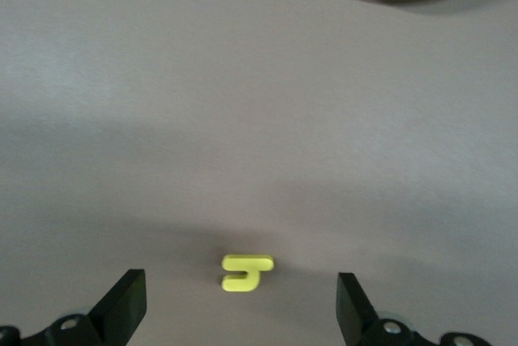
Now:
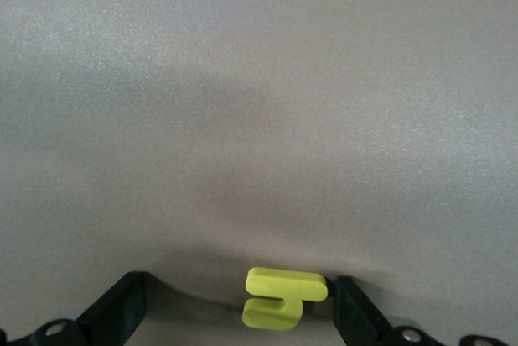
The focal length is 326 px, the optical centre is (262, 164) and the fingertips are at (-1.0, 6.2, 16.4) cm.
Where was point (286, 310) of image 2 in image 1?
[250, 278]
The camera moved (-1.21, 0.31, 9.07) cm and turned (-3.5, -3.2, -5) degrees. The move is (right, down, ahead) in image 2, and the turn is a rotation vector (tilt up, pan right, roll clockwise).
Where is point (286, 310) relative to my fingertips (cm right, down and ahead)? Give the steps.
Match in image 1: (250, 278)
Lens distortion: small
Without the rotation = (250, 278) rotated by (3.5, 3.2, 5) degrees = (259, 255)
Shift in y = 255 - 310 = -55 px
Pixels from centre = 255 - 164 = 91 px
Depth = (focal length × move down - pixels from centre × move ahead) / shift = (326 × 0.31 - 91 × 9.07) / (-55) = (101.06 - 825.37) / (-55) = -724.31 / (-55) = 13.2 cm
Right of the camera = (x - centre x) × depth / focal length = (286 - 262) × 13.2 / 326 = 1.0 cm
Down from the camera = (y - centre y) × depth / focal length = (310 - 164) × 13.2 / 326 = 5.9 cm
From the fingertips = (right, down, depth) - fingertips = (1.0, 5.9, 13.2) - (-1.0, 6.2, 16.4) = (2.0, -0.3, -3.2) cm
Between the fingers? maybe
